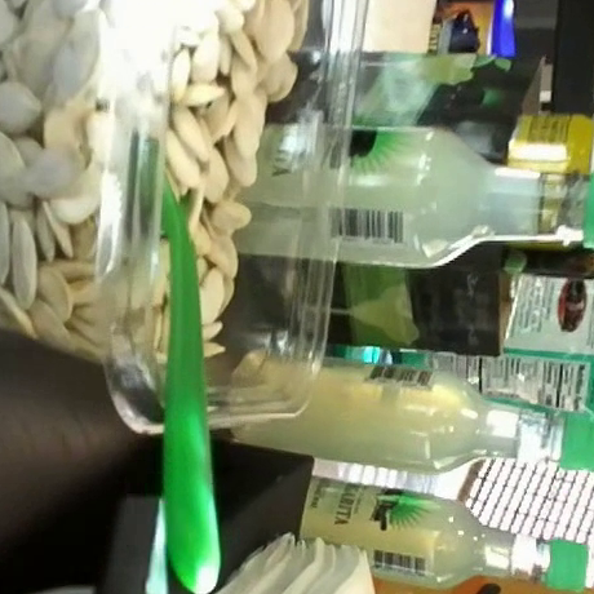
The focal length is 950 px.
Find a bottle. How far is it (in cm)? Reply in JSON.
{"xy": [428, 541], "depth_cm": 46.8}
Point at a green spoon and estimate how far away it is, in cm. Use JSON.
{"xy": [186, 447], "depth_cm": 20.0}
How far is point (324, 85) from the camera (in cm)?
31.7
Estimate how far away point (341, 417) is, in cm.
41.9
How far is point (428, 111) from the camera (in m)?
0.423
